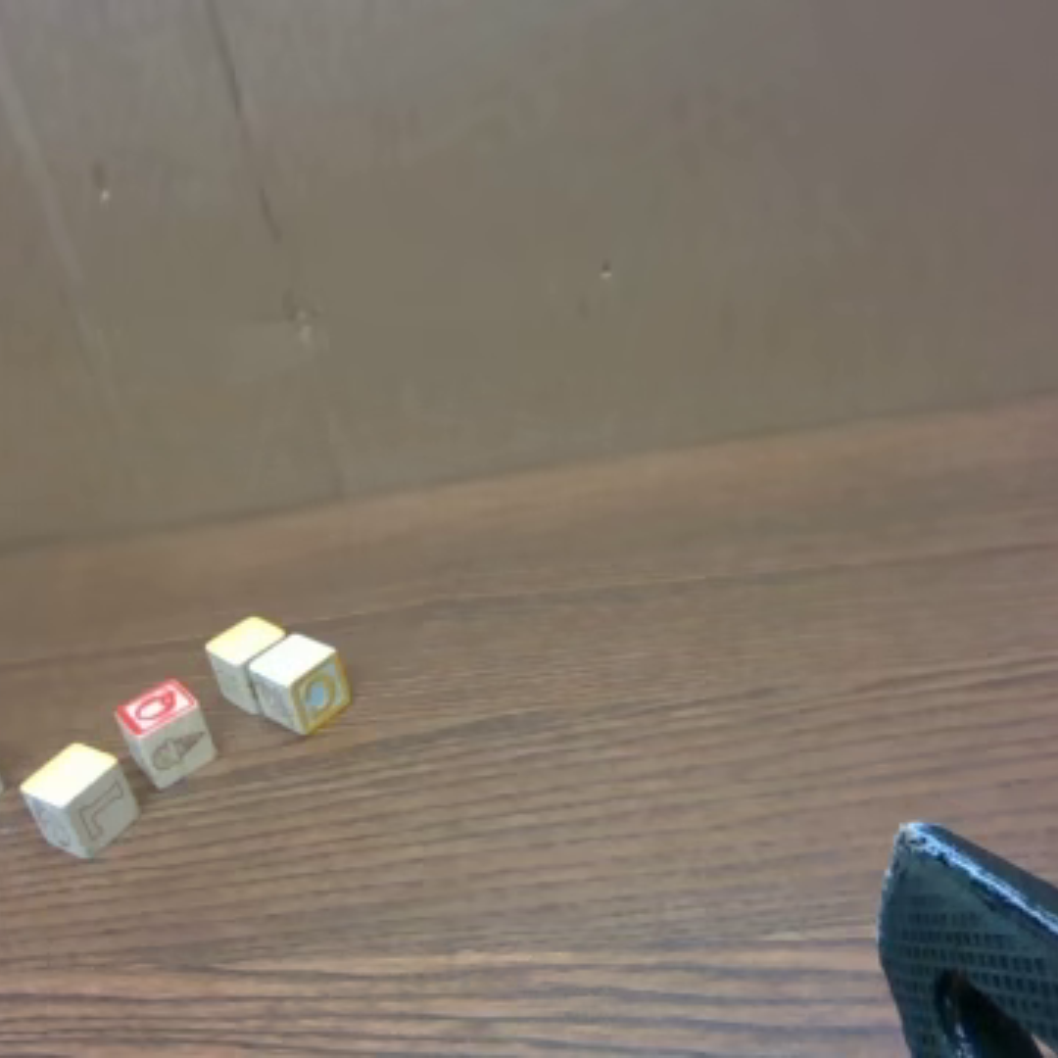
- the pale block at (x=80, y=797) - width: 4.0 cm.
- the pale block at (x=80, y=797) depth value: 37.7 cm.
